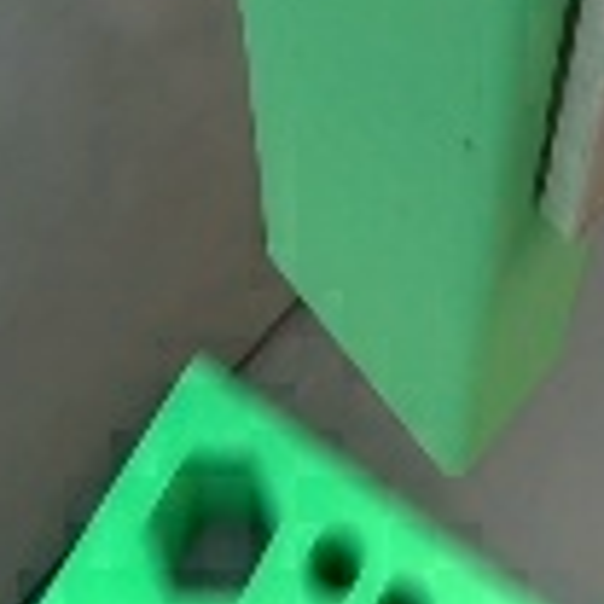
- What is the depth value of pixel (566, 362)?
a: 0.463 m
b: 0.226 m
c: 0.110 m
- a
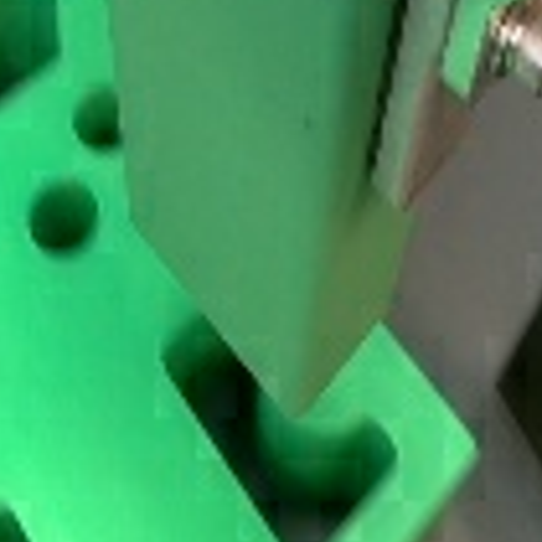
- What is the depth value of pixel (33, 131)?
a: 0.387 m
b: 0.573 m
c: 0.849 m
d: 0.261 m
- d
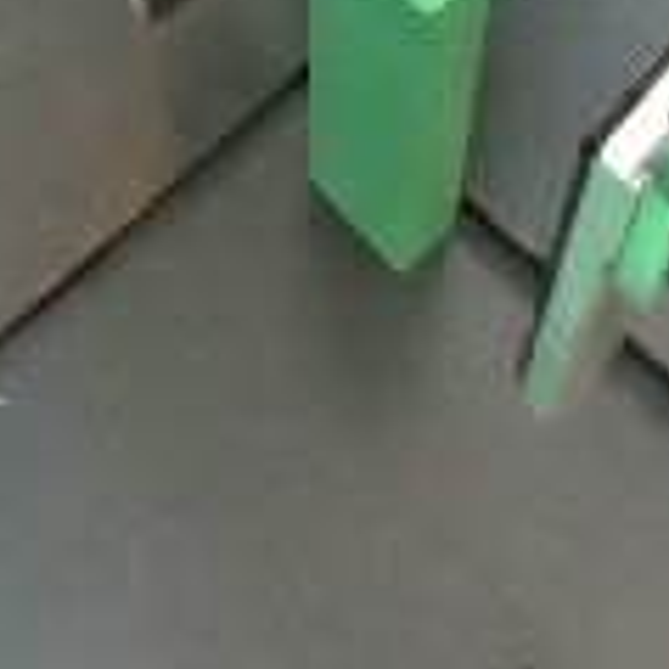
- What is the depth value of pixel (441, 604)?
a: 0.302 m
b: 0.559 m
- a
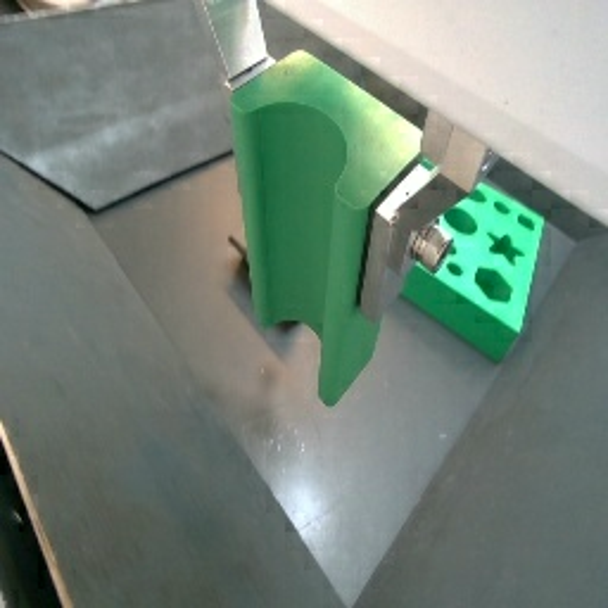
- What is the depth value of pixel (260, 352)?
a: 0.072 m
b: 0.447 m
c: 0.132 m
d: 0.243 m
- b
